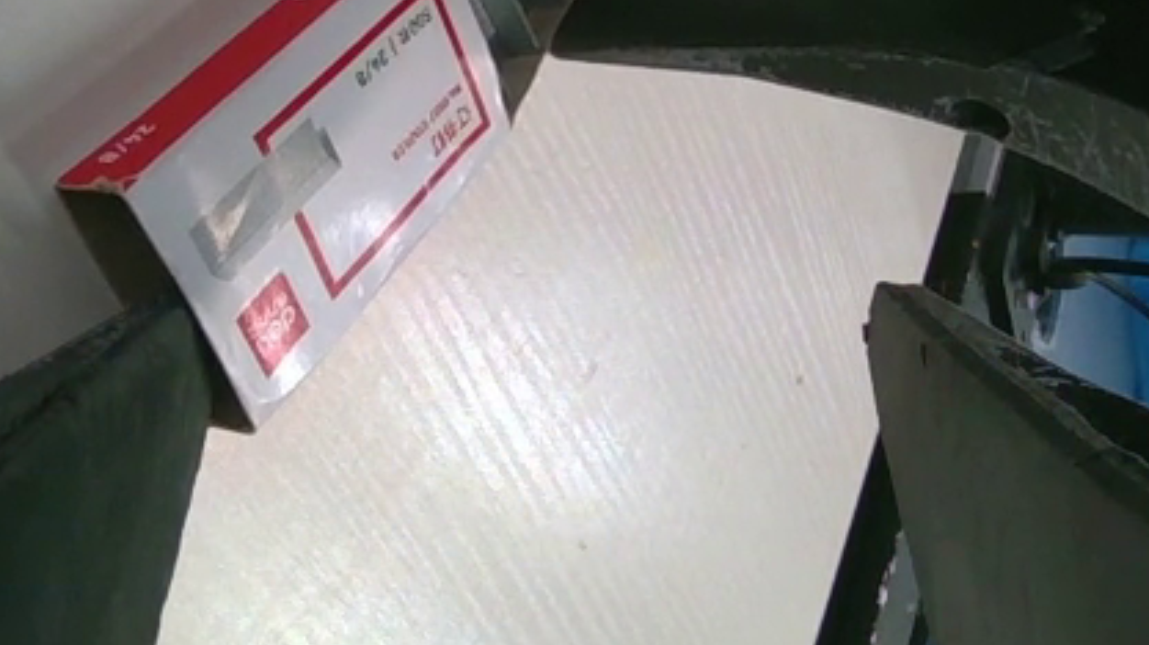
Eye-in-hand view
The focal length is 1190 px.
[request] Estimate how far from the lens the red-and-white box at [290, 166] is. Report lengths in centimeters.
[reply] It's roughly 15.5 cm from the lens.
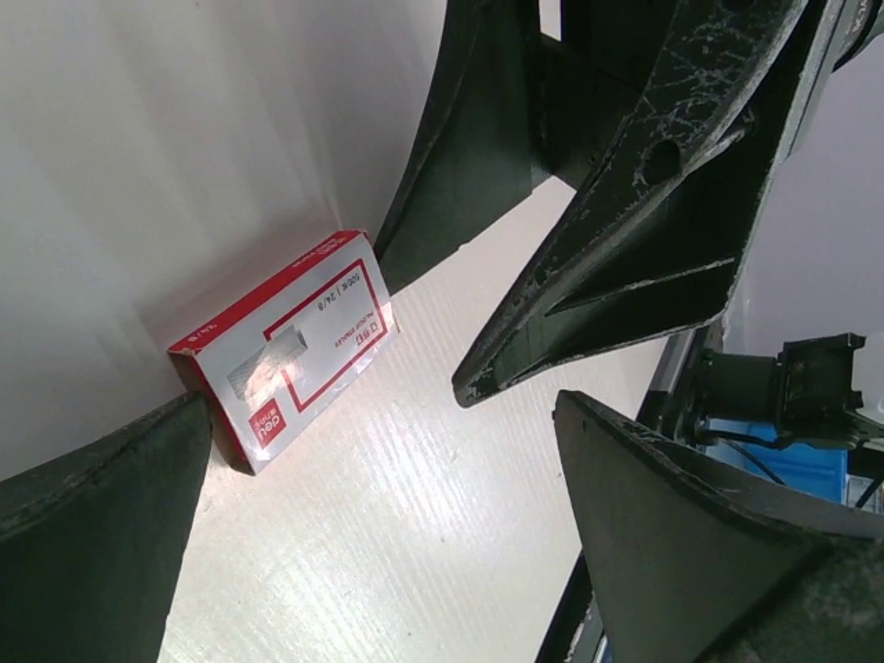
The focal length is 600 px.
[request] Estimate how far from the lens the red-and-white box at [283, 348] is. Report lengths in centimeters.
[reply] It's roughly 15.8 cm from the lens.
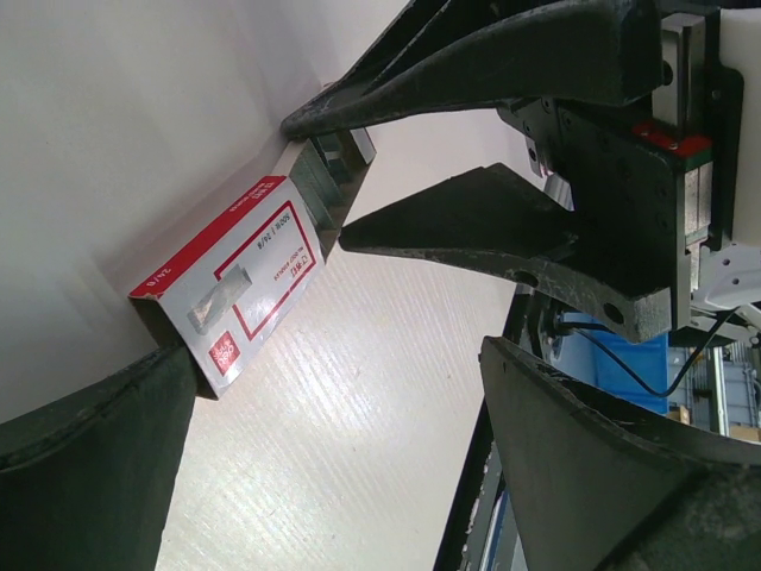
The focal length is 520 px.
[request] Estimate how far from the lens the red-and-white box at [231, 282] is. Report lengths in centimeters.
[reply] It's roughly 15.3 cm from the lens.
